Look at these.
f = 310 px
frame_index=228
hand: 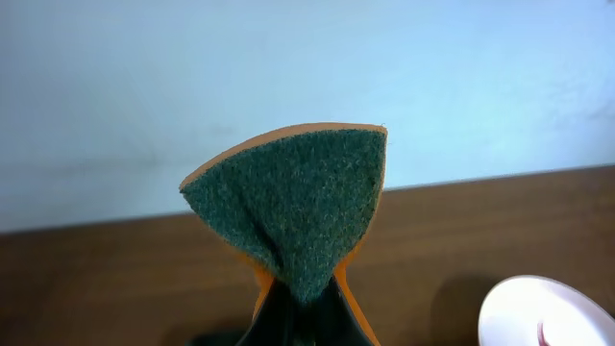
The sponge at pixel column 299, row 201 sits 0.08m from the camera.
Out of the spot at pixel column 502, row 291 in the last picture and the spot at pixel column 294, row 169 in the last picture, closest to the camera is the spot at pixel column 294, row 169 in the last picture.
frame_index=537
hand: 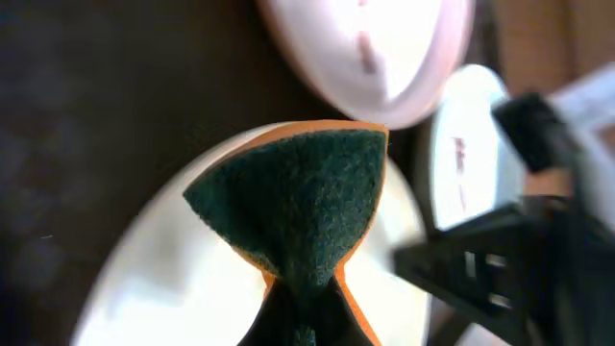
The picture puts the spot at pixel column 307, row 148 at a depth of 0.08m.
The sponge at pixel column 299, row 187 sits 0.08m from the camera.
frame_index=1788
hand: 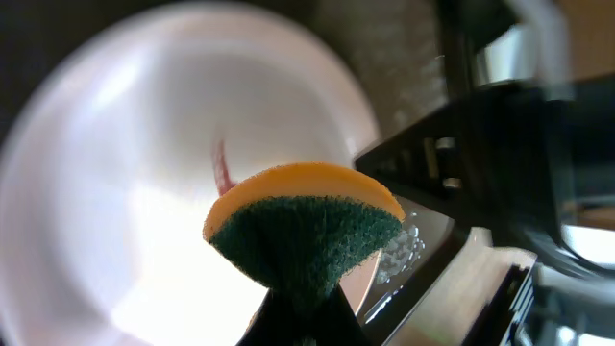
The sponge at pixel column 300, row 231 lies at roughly 0.08m from the camera.
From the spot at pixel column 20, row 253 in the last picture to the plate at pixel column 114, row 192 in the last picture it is 0.03m.
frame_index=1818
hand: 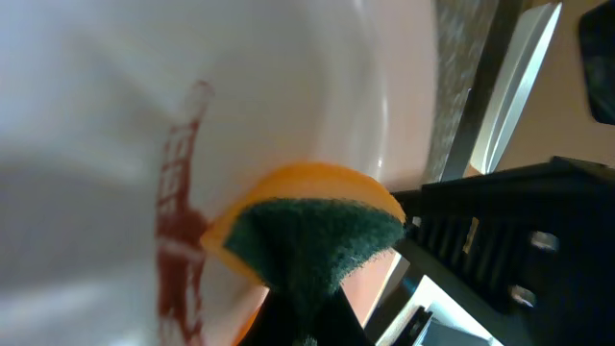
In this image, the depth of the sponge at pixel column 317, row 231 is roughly 0.08m.
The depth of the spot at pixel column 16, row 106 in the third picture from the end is 0.09m.
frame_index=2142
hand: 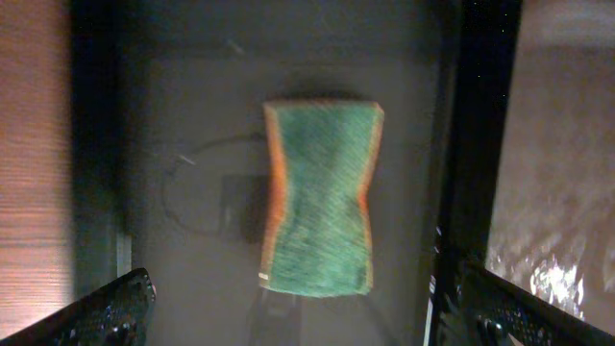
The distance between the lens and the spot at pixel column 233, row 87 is 0.17m.
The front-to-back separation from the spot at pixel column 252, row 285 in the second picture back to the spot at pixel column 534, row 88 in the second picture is 0.30m.
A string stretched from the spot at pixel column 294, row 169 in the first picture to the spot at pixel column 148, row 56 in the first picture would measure 0.38m.
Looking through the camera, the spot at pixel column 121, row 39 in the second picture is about 0.11m away.
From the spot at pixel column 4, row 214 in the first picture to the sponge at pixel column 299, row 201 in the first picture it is 0.66m.
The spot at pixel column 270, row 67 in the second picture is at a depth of 0.15m.
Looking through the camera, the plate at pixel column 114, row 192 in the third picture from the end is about 0.13m away.
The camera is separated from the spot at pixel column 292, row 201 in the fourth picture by 0.08m.
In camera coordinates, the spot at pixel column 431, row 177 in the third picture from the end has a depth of 0.17m.
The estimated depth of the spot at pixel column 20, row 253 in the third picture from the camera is 0.11m.
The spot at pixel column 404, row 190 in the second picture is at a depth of 0.19m.
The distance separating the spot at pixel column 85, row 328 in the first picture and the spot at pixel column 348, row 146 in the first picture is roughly 0.51m.
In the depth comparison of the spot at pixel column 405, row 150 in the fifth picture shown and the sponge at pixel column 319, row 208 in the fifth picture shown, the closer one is the sponge at pixel column 319, row 208 in the fifth picture shown.
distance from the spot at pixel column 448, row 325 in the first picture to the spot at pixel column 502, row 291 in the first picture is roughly 0.08m
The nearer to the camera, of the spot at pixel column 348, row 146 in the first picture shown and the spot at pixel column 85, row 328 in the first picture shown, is the spot at pixel column 348, row 146 in the first picture shown.
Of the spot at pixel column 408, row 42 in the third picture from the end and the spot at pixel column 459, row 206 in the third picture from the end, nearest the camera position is the spot at pixel column 459, row 206 in the third picture from the end.
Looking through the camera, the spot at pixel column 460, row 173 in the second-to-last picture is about 0.29m away.
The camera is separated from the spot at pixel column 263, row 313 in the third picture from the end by 0.07m.
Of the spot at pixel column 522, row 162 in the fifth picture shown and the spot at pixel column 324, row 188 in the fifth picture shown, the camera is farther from the spot at pixel column 522, row 162 in the fifth picture shown.
